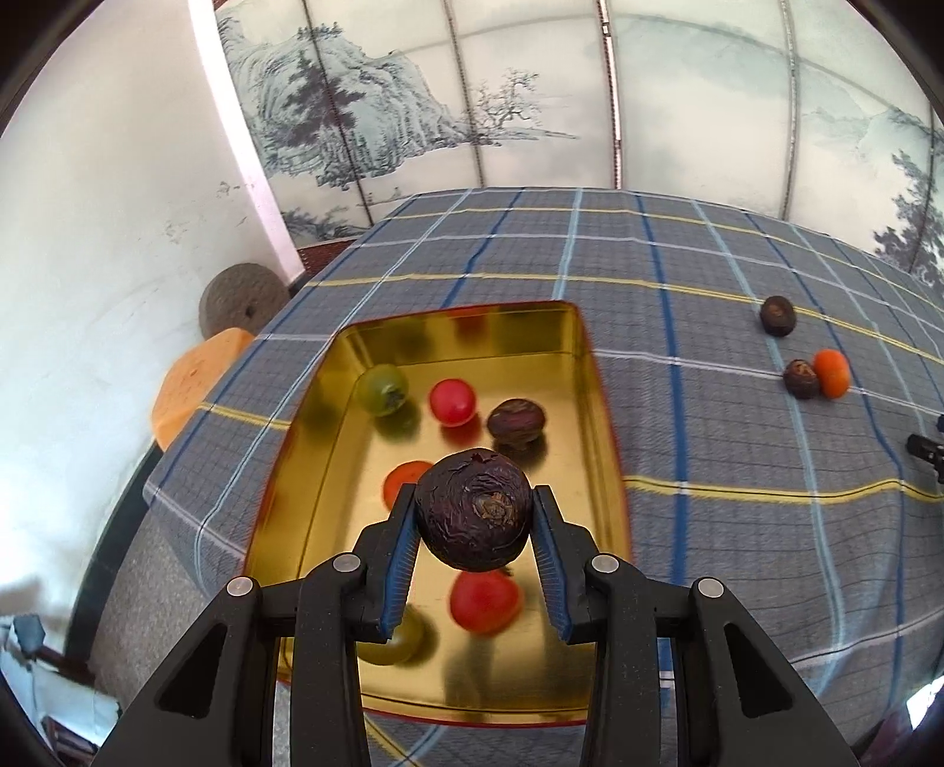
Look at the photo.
With x increasing to the right across the image, is the x-coordinate of the round grey disc at pixel column 243, row 297 greater than that of the dark fruit at pixel column 473, row 499? Answer: No
Which direction, right or left from the camera's perspective, does the orange stool at pixel column 194, row 374 travel if someone pushes it directly toward the dark fruit at pixel column 473, row 499? Answer: Right
Say someone nudges the round grey disc at pixel column 243, row 297 straight away from the middle of the picture. Would it slide right or left? Answer: Left
Would a gripper nudging the orange stool at pixel column 194, row 374 straight to the image's vertical midline push it right or left? Answer: Right
